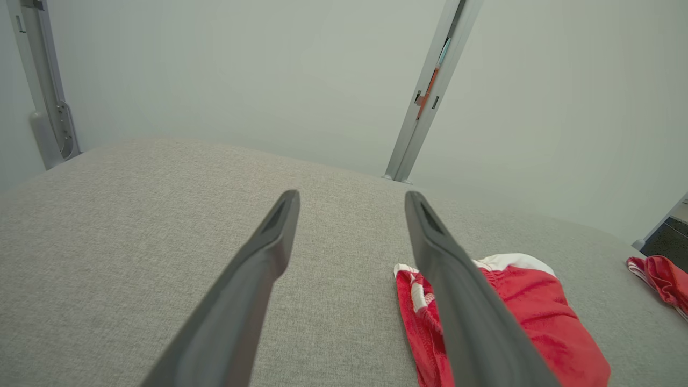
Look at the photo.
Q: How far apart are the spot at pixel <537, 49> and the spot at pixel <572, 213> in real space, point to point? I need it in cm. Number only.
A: 57.9
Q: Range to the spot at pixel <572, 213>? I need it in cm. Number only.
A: 87.2
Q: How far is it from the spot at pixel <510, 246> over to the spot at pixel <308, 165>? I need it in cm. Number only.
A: 34.2
